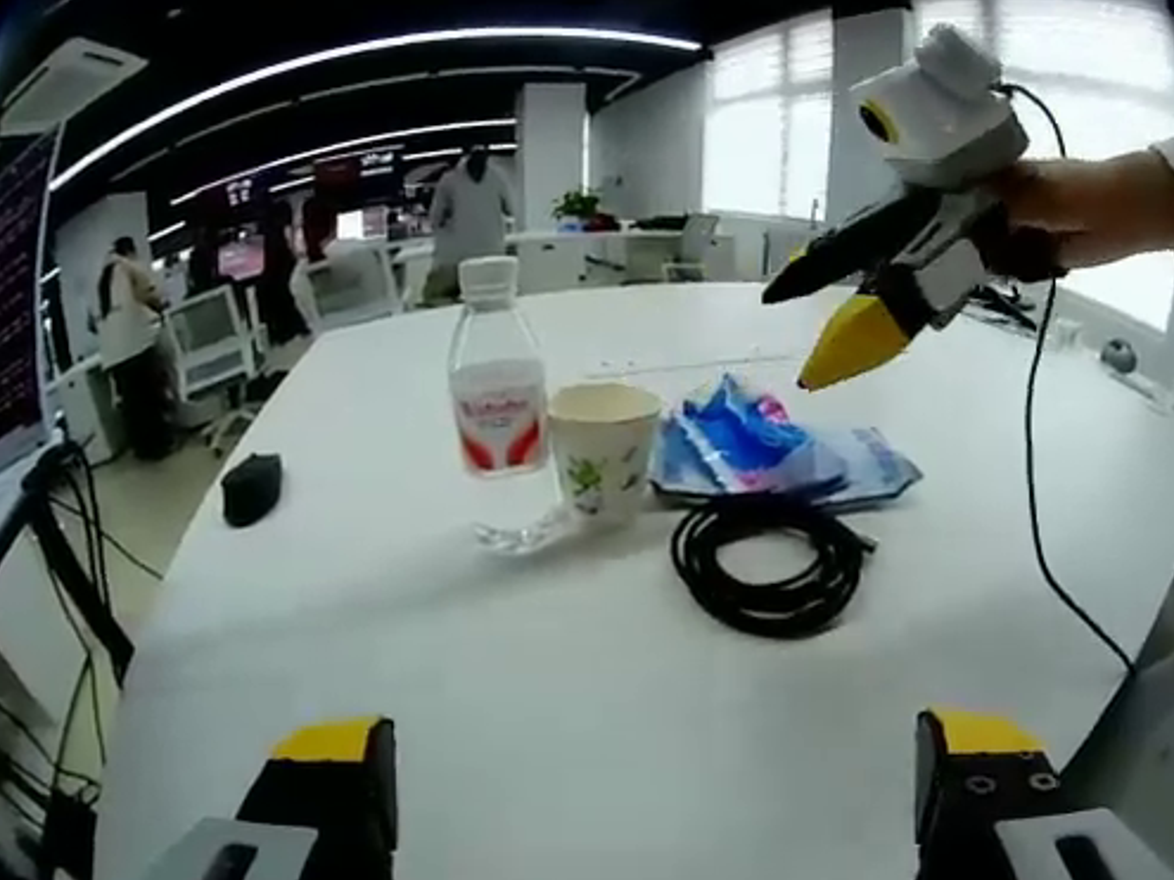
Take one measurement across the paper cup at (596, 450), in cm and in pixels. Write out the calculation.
Real size ≈ 8.9 cm
Endpoints: (583, 518), (610, 385)
Apparent size = √((610 - 583)² + (518 - 385)²) = 136 px
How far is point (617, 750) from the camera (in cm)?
20.0
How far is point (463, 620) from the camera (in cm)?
26.0
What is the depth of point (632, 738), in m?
0.206
